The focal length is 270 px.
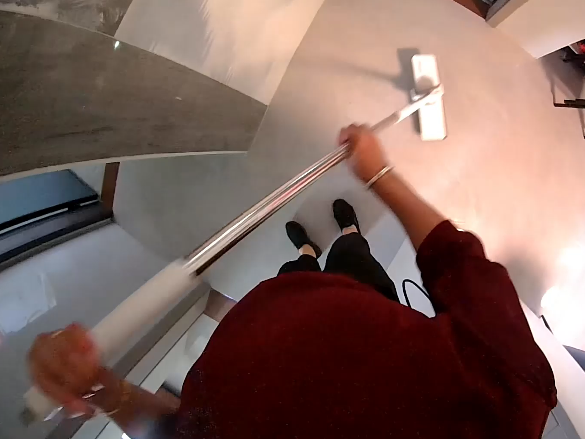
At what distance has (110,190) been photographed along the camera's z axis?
1634 millimetres

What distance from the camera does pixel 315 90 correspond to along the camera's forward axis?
1227 millimetres

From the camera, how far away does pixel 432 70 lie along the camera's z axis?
3.007 feet

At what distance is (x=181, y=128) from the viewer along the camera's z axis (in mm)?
736

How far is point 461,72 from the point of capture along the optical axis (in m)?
0.889

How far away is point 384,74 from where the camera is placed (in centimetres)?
109.5

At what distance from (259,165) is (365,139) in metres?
1.150

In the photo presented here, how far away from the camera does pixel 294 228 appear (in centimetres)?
137.8

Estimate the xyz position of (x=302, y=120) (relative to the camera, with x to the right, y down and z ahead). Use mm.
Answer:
(43, -511, 1319)

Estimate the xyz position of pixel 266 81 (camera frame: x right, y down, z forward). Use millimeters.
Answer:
(-130, -611, 1070)

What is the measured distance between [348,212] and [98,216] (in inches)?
73.27

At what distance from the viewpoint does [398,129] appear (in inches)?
42.82

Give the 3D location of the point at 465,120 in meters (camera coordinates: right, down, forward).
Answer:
(0.789, -0.462, 0.978)

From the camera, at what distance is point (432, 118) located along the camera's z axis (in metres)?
1.004
